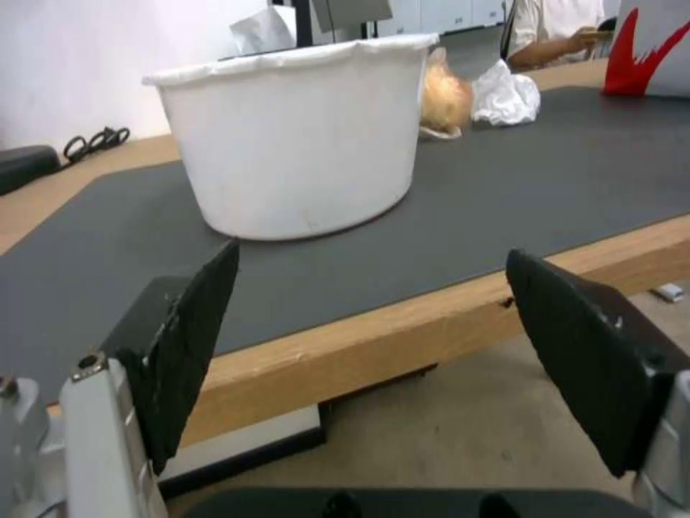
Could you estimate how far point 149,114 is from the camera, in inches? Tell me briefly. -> Somewhere near 27.9 inches.
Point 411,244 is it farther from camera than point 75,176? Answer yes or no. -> No.
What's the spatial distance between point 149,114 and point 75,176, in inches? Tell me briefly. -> Approximately 9.5 inches.
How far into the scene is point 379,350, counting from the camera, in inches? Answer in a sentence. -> That's 6.8 inches.
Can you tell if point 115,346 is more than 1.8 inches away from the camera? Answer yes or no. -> Yes.
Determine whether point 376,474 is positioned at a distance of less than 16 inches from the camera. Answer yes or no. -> No.
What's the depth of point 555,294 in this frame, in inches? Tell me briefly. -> 3.9 inches, roughly.
